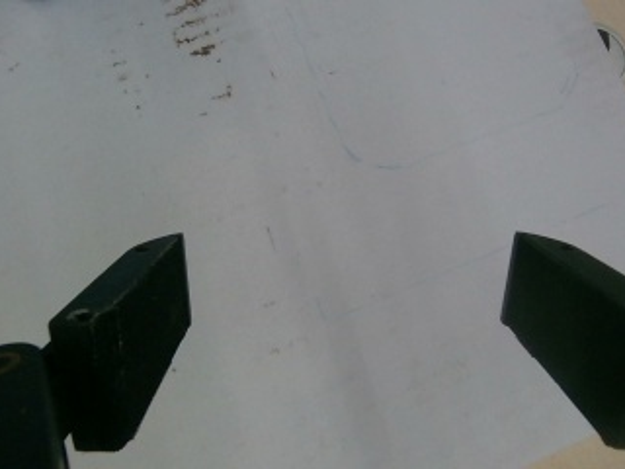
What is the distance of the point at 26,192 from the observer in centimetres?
25.2

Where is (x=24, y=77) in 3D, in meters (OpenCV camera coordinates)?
(-0.181, -0.099, 0.262)

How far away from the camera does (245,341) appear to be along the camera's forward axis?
9.82 inches

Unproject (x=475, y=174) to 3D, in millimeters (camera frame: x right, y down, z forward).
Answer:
(106, -39, 276)

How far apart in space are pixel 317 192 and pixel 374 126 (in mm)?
58

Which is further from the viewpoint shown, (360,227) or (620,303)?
(360,227)

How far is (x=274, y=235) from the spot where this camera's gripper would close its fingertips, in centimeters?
15.0

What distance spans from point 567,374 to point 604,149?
0.267 m

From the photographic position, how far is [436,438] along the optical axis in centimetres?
25.0

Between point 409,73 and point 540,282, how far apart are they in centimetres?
22.7

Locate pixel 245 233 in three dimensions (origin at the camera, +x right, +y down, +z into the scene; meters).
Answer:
(-0.041, -0.001, 0.258)

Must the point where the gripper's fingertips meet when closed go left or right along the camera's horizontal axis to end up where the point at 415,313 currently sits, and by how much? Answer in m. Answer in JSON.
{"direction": "right", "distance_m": 0.055}

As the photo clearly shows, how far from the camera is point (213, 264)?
254mm

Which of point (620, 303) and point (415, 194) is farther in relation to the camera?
point (415, 194)

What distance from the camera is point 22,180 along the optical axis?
0.253 metres

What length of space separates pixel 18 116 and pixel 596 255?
37.6 centimetres

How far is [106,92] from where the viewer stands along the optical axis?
264 millimetres

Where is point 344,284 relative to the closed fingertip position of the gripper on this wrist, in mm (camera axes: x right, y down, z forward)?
(12, 24, 146)

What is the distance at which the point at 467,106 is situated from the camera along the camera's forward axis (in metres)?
0.283

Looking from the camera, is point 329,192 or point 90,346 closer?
point 90,346

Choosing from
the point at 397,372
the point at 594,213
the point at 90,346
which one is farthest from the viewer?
the point at 594,213

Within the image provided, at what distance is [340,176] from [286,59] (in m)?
0.086

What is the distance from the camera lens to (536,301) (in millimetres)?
90

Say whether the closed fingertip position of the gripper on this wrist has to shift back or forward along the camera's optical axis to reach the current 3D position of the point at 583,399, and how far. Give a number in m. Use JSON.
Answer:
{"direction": "back", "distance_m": 0.035}

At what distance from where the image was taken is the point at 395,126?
0.906 ft

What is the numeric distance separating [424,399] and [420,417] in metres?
0.010

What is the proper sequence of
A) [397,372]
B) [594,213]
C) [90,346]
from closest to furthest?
[90,346] < [397,372] < [594,213]
